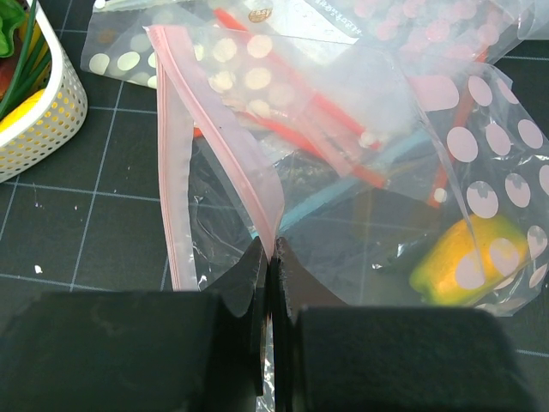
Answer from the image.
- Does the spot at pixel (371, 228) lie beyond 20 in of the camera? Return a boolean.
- false
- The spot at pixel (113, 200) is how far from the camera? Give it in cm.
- approximately 39 cm
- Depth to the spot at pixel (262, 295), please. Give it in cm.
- approximately 8 cm
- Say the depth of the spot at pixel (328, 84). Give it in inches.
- approximately 15 in
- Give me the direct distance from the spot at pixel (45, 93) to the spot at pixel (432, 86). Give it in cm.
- approximately 41 cm
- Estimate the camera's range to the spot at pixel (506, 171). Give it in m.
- approximately 0.33 m
